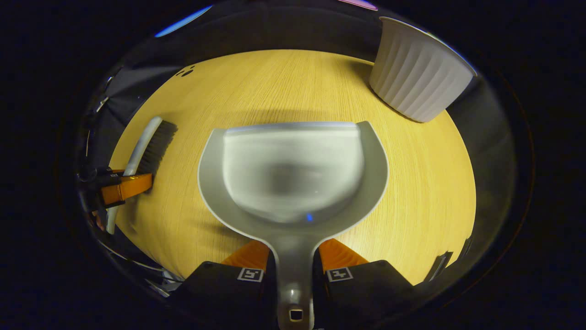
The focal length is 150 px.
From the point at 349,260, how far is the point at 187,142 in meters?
0.275

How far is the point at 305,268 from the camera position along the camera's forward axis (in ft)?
0.265

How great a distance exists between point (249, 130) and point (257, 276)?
0.564 feet

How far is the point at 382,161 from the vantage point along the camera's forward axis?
127mm

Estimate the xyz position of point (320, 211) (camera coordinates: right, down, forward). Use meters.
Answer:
(0.028, 0.051, 0.143)

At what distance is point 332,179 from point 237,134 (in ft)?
0.443

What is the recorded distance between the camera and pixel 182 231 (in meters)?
0.148

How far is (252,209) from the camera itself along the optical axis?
14.8cm

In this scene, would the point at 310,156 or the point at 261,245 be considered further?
the point at 310,156

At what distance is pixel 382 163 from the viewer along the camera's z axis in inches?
5.02

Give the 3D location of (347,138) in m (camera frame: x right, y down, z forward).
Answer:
(0.065, -0.042, 0.165)

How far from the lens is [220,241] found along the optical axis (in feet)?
0.481

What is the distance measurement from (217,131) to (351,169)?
0.582ft

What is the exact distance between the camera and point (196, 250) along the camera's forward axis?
0.458 feet

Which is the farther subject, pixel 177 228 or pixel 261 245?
pixel 177 228

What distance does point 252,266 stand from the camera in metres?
0.073

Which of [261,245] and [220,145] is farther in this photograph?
[220,145]

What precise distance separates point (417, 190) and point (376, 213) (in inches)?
3.55

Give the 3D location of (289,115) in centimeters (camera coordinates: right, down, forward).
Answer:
(-0.6, -9.1, 20.8)

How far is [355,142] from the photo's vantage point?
163mm
